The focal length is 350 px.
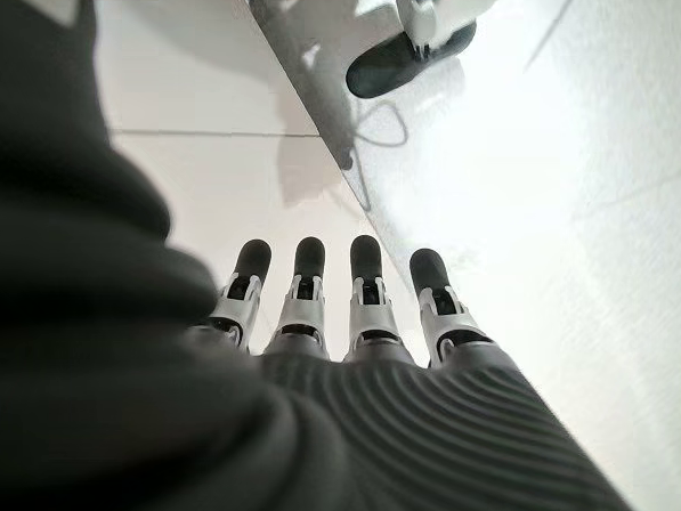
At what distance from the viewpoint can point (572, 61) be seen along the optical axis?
524 millimetres

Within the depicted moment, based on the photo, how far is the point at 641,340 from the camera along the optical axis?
0.607 meters

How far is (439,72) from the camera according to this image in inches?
21.36

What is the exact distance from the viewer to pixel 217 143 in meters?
0.267

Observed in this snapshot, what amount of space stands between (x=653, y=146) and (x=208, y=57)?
23.52 inches

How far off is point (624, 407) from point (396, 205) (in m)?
0.473

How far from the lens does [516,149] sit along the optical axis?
558 millimetres

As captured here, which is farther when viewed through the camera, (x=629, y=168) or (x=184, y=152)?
(x=629, y=168)

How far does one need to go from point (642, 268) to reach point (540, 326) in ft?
0.540

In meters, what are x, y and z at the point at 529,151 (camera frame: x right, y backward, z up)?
(0.278, -0.557, 0.156)

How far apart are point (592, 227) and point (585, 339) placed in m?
0.175

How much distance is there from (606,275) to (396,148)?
14.48 inches

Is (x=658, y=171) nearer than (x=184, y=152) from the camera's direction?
No

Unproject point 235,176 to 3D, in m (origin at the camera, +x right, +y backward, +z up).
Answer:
(-0.081, -0.273, 0.062)

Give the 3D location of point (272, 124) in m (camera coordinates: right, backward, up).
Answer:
(-0.077, -0.394, 0.147)

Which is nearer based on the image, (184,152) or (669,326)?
(184,152)

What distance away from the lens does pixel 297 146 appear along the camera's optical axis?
44.1 cm

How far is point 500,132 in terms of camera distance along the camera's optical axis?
553 mm

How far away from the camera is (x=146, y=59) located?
22.6 centimetres

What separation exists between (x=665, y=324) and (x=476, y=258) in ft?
0.948

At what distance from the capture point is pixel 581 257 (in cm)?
58.6
